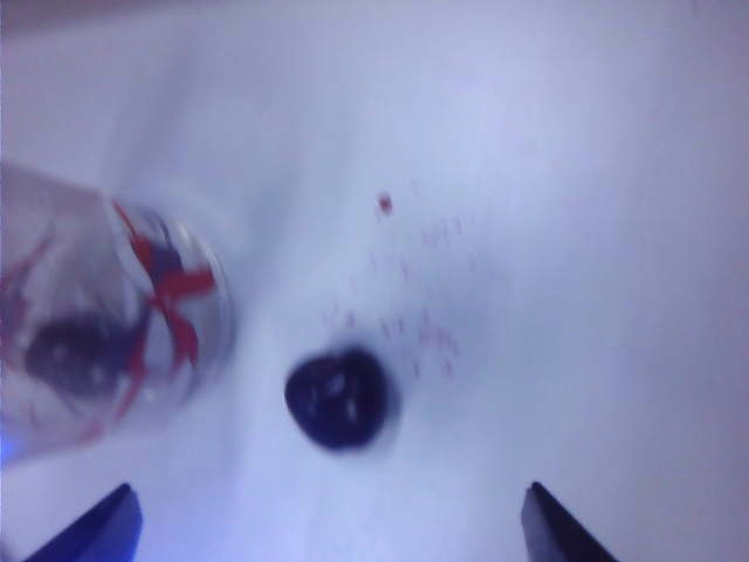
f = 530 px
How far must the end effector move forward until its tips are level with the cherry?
44 mm

